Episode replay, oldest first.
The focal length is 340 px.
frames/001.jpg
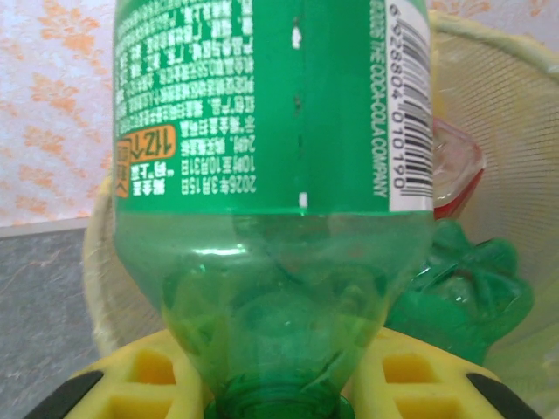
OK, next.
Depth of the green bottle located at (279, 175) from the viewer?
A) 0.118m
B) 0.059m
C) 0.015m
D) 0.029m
B)
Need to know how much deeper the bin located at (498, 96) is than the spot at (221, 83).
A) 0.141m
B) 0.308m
A)
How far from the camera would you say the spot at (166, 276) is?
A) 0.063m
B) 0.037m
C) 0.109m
A)
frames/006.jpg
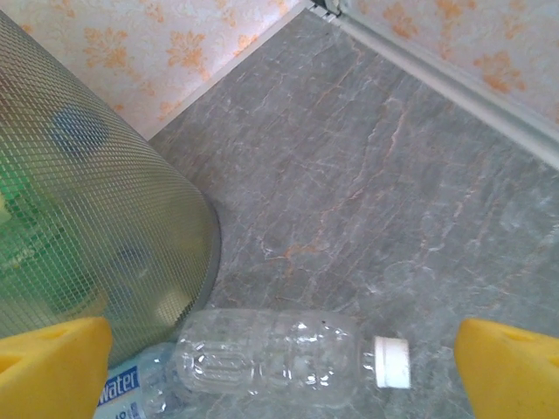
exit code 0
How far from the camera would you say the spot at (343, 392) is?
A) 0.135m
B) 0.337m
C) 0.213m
C)
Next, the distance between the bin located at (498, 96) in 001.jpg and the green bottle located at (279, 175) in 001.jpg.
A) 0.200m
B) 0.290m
A)
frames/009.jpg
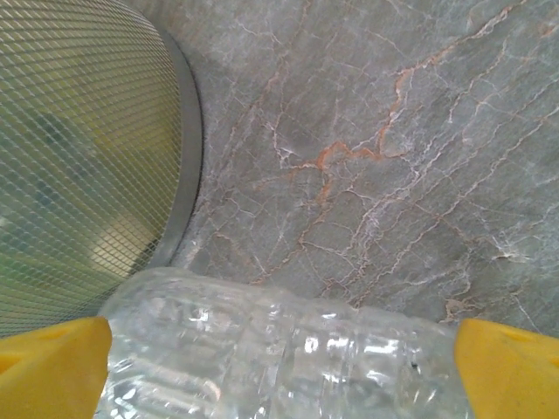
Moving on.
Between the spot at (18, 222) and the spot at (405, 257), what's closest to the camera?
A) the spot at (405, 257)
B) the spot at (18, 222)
B)
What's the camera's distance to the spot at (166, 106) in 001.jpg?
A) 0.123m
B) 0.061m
B)
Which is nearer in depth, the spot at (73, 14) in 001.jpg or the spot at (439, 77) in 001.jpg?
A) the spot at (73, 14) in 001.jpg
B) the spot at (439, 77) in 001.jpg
B)
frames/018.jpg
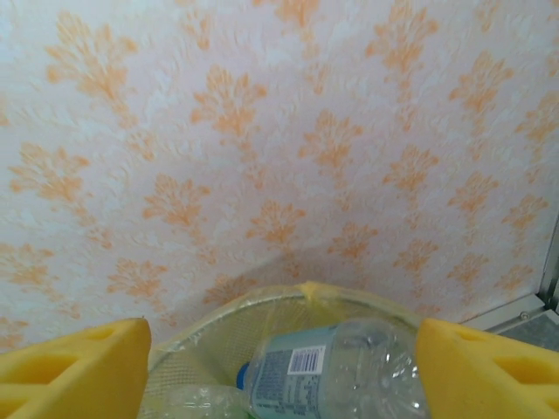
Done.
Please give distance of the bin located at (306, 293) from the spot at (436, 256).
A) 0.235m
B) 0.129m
A)
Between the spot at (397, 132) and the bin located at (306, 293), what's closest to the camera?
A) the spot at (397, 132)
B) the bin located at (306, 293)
B)
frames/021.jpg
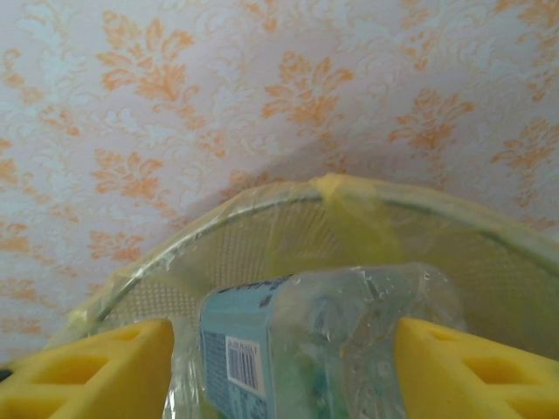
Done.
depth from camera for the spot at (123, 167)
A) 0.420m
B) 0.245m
B)
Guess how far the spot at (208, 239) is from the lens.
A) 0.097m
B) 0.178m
B)
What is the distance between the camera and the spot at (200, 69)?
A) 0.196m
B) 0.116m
A)
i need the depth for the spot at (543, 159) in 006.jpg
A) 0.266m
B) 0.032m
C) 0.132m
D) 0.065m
A)
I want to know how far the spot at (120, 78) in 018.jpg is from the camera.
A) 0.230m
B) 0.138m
A)
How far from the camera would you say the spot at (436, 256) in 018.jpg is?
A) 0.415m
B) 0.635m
A)
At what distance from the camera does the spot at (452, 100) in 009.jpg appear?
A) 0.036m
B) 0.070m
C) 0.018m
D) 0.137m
D)
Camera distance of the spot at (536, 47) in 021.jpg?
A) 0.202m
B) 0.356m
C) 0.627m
A)
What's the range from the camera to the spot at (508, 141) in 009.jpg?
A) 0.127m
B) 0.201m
A)
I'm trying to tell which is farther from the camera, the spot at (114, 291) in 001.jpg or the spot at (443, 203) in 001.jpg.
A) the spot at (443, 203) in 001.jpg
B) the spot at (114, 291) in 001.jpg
A)
